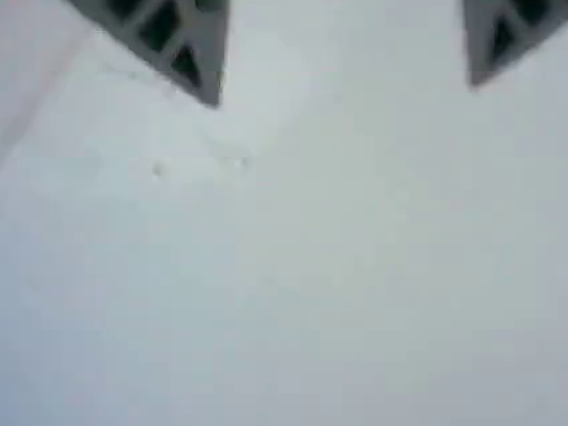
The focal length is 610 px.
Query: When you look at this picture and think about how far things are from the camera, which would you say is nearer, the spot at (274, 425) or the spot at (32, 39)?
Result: the spot at (32, 39)
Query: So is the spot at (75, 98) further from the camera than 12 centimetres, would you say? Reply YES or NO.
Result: YES
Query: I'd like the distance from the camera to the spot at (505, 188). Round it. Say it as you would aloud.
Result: twenty-one centimetres
